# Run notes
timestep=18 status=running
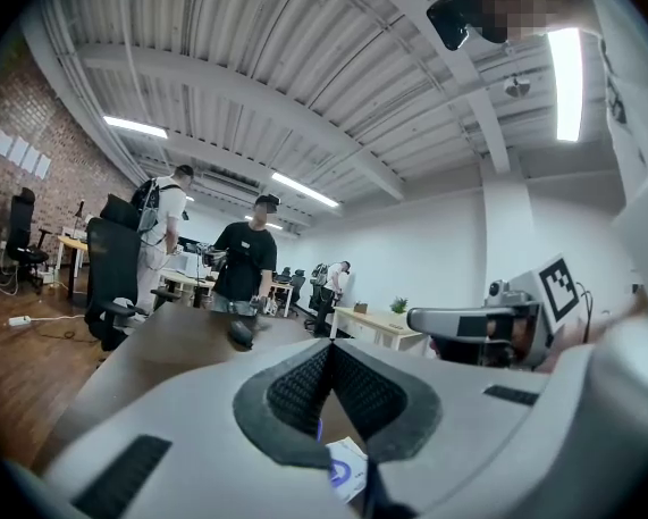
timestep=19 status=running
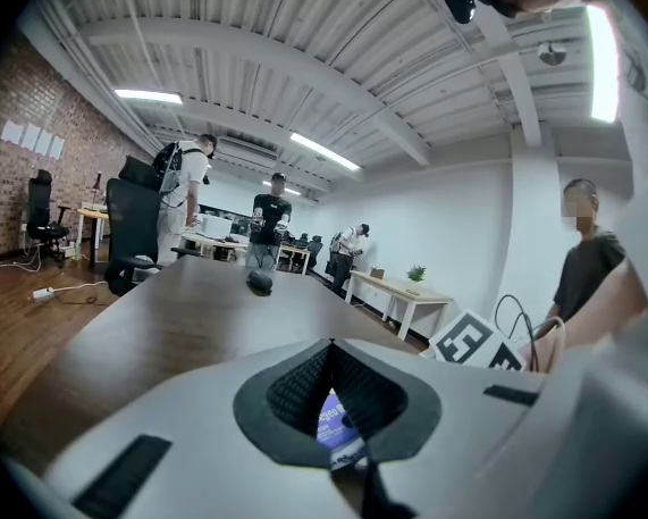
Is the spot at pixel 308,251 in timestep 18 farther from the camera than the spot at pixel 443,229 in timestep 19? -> yes
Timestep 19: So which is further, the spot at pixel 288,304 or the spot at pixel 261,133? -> the spot at pixel 261,133
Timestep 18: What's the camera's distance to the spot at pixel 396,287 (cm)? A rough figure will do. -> 253 centimeters
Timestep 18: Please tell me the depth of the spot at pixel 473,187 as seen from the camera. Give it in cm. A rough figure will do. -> 169 centimeters
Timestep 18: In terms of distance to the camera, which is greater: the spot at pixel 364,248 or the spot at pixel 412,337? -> the spot at pixel 364,248
